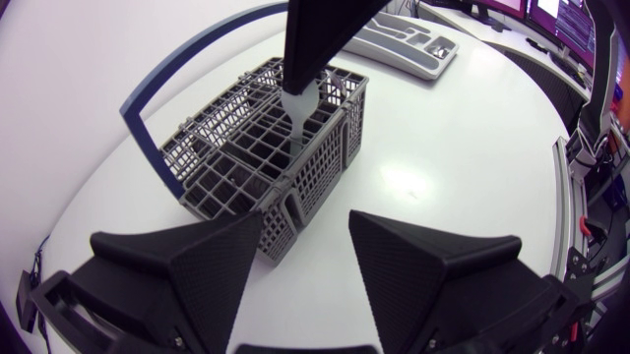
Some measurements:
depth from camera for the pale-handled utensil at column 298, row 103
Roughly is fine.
13 cm.

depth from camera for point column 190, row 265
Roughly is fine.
4 cm.

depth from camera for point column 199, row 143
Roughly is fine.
20 cm.

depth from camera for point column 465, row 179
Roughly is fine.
27 cm.

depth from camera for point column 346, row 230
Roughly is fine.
25 cm.

